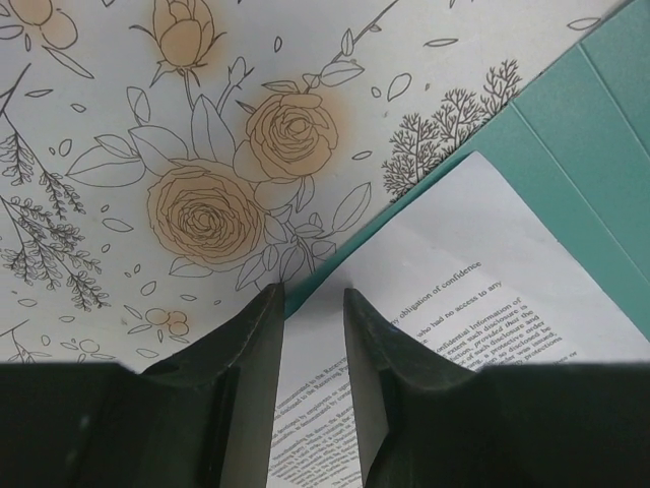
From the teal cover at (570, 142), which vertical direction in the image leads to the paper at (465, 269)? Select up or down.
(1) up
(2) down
(2) down
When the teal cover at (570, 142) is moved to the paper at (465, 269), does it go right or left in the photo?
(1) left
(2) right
(1) left
